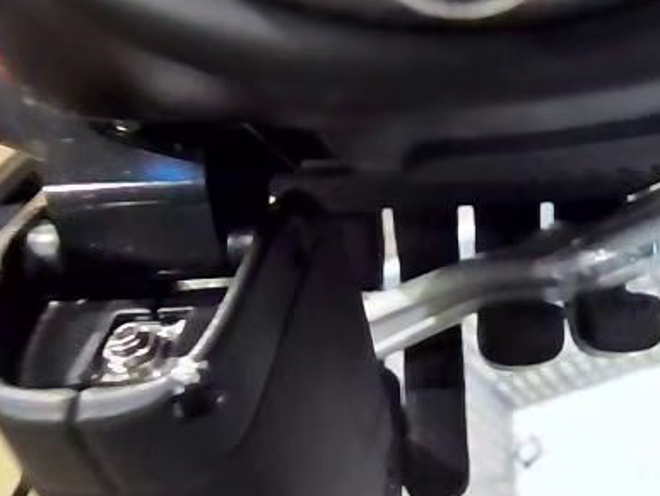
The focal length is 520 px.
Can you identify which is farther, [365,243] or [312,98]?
[365,243]

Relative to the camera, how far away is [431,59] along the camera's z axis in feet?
0.158

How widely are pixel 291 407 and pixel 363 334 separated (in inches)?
0.88

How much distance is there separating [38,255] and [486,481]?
0.370 metres

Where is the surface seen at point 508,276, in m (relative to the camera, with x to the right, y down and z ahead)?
(0.038, 0.006, 0.106)

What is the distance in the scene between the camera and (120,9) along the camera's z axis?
0.158 ft

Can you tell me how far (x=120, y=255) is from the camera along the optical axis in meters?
0.065

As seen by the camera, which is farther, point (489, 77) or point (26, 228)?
point (26, 228)

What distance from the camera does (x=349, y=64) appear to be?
49 millimetres

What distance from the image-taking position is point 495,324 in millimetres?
113

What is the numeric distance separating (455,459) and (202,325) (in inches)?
2.92

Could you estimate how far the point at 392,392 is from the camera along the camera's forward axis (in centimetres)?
10.7

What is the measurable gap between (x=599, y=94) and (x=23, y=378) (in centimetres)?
6.5

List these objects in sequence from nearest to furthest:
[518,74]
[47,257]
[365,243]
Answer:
[518,74]
[47,257]
[365,243]

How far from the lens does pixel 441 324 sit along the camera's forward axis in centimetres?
10.4

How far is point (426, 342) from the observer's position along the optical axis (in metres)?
0.114

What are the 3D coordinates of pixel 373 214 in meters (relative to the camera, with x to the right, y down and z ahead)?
(0.009, -0.007, 0.109)

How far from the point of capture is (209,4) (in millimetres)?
47

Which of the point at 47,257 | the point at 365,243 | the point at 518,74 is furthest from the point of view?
the point at 365,243

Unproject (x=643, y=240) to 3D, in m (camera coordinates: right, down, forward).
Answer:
(0.061, -0.002, 0.093)

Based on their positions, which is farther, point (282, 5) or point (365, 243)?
point (365, 243)
